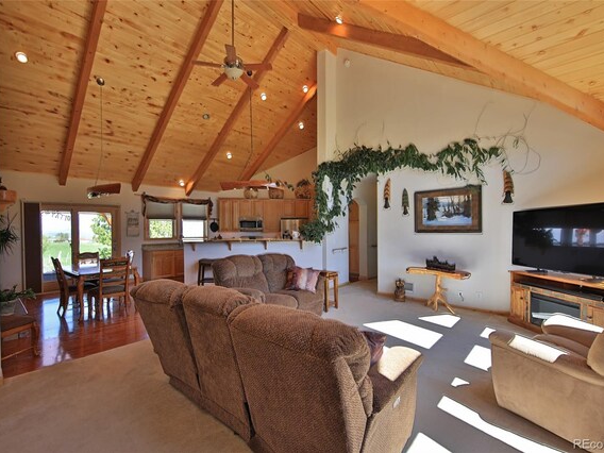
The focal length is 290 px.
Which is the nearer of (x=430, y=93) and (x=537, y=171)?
(x=537, y=171)

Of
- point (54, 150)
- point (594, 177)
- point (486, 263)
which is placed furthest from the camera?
point (54, 150)

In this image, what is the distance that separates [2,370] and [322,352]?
366 centimetres

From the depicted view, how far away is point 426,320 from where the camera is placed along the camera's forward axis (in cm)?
428

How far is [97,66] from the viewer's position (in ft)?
15.9

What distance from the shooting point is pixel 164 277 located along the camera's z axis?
783 cm

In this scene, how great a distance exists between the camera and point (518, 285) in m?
4.02

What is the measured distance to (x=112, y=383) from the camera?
2.66 m

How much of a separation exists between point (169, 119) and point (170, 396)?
557 centimetres

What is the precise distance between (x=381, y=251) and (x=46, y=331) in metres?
5.62

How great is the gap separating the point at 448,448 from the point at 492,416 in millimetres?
566

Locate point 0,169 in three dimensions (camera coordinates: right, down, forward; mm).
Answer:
(-6287, -1188, 5983)

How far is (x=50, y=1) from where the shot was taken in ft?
12.7

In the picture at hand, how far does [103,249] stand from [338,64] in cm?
727

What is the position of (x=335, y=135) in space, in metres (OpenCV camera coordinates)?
(0.76, -2.06, 6.48)

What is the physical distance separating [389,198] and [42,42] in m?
6.23

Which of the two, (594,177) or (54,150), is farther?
(54,150)

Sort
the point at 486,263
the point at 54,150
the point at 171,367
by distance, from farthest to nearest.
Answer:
the point at 54,150
the point at 486,263
the point at 171,367

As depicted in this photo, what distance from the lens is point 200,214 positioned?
8.87 metres

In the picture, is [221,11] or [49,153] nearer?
[221,11]

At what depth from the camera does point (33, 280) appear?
626 centimetres

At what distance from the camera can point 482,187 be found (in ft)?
15.4

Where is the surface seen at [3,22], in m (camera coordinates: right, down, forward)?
(-4.06, -2.78, 3.91)
